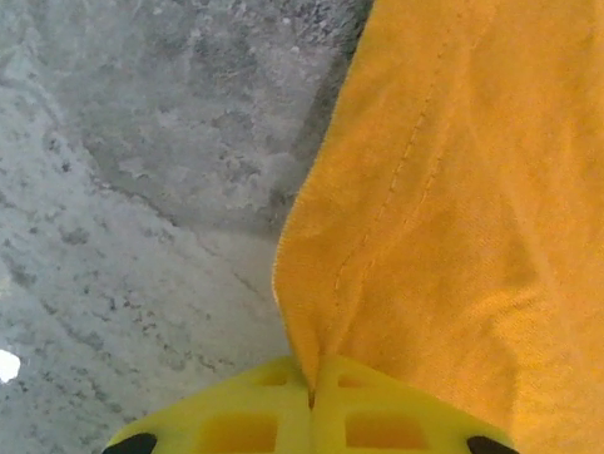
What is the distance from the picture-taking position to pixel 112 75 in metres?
0.076

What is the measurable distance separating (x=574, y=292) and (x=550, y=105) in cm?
4.2

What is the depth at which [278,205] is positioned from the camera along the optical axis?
0.088 m

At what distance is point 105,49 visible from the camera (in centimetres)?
7.5

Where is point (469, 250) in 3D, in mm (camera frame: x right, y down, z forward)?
(33, 5, 98)

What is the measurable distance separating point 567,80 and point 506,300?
0.150 feet

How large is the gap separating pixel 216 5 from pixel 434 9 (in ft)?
0.126

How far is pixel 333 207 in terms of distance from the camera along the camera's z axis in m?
0.089

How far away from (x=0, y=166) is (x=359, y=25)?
0.207 ft

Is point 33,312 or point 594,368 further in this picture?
point 594,368

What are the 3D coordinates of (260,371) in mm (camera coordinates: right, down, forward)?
(-7, 24, 83)

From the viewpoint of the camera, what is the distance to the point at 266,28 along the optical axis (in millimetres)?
81

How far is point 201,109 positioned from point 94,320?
0.040 metres

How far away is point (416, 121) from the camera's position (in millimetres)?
89

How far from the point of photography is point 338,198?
0.089 m

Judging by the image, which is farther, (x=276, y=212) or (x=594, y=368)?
(x=594, y=368)

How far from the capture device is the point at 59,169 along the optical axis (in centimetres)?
7.8

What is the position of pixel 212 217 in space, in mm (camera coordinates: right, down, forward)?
(-16, -2, 86)

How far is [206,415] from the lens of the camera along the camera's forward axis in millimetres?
71
